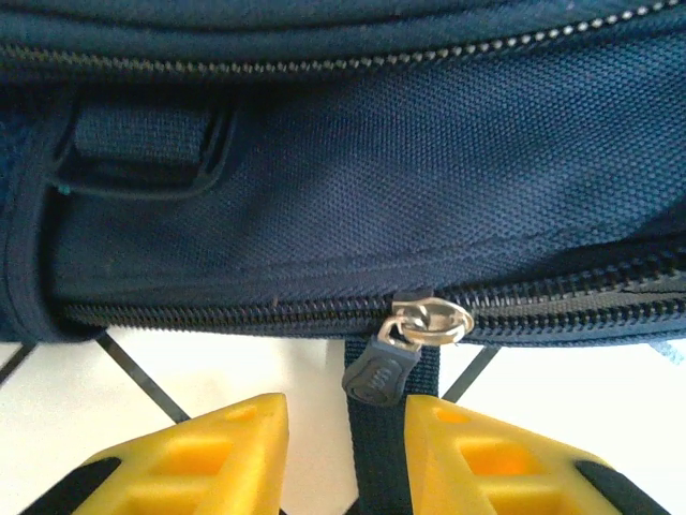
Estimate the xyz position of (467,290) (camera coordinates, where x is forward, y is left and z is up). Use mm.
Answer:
(76, -23, -5)

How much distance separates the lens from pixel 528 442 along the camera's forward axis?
70mm

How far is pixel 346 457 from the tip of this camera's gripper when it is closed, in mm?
25

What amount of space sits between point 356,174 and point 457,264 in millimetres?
25

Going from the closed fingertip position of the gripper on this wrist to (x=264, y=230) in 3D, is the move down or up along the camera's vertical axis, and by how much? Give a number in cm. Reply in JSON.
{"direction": "up", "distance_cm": 4.0}

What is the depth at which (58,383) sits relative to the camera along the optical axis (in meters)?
0.121

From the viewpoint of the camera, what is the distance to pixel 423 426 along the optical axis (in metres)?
0.076

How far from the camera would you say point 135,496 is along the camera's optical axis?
0.190ft

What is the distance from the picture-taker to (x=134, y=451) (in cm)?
6.6

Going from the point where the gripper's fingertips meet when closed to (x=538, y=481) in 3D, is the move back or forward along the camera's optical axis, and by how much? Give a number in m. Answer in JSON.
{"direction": "back", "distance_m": 0.035}

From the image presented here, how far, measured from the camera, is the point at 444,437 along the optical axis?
7.1 centimetres

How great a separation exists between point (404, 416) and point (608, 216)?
2.32 inches

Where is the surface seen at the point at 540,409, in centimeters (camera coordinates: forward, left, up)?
(10.8, -5.1, -3.8)

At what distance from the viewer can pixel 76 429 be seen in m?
0.118

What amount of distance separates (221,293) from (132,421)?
6.0 cm

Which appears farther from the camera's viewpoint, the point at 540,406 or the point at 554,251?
the point at 540,406

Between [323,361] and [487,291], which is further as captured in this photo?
[323,361]

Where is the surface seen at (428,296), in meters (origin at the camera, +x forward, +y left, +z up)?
(0.077, -0.016, -0.007)

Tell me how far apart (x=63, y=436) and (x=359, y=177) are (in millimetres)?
111

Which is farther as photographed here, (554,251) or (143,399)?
(143,399)

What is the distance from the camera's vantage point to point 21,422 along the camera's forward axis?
0.393ft

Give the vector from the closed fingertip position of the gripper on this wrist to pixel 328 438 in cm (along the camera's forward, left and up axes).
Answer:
(1.9, 0.5, -1.3)

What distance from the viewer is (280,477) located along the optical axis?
0.287 ft

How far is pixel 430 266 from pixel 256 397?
4.5 cm

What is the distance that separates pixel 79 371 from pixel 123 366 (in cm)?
1.3
